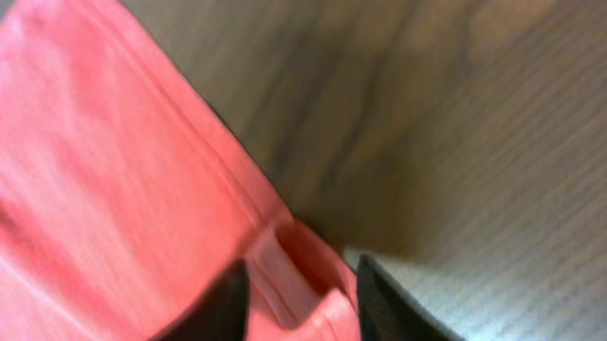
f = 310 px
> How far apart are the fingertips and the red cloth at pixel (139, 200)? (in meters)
0.111
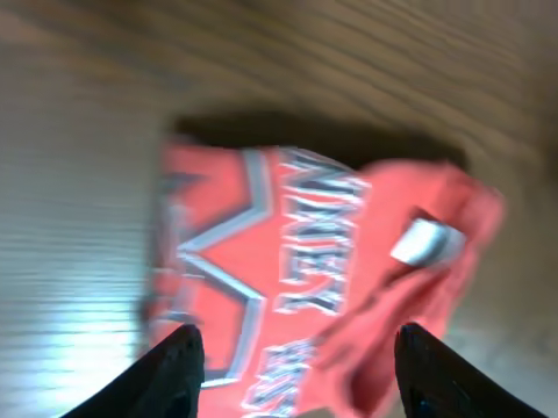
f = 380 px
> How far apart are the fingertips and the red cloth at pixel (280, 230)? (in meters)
0.105
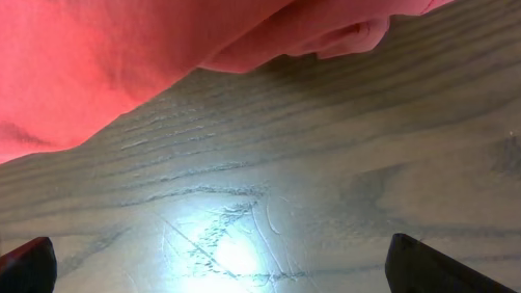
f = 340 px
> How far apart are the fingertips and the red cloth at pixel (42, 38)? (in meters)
0.161
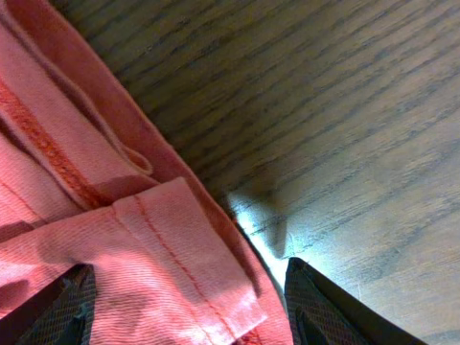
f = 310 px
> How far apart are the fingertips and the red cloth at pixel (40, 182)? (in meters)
0.053
